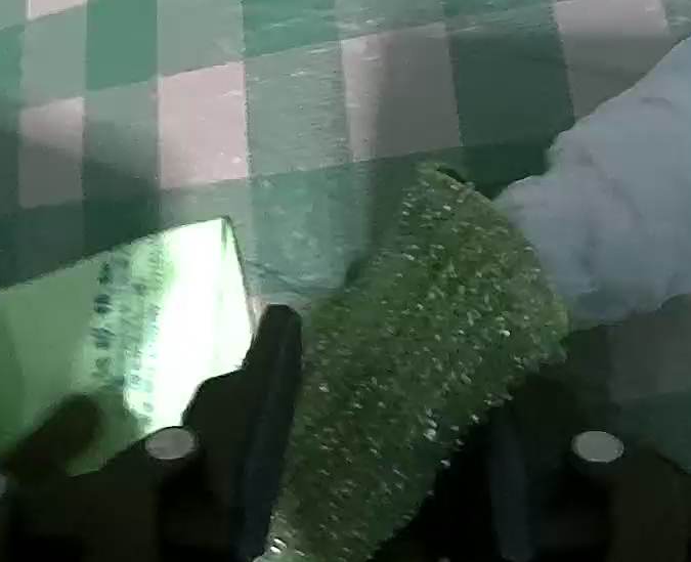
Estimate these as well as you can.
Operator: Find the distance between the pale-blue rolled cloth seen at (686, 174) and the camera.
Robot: 10.0 cm
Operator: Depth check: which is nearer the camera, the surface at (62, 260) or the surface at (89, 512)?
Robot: The surface at (89, 512)
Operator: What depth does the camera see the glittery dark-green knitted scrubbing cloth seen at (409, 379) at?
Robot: 11.0 cm
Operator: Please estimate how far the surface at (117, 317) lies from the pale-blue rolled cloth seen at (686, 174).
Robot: 14.7 cm
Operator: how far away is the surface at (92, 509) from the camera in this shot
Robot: 7.5 cm
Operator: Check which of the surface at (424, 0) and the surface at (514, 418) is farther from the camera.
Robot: The surface at (424, 0)
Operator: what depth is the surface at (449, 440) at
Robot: 10.7 cm
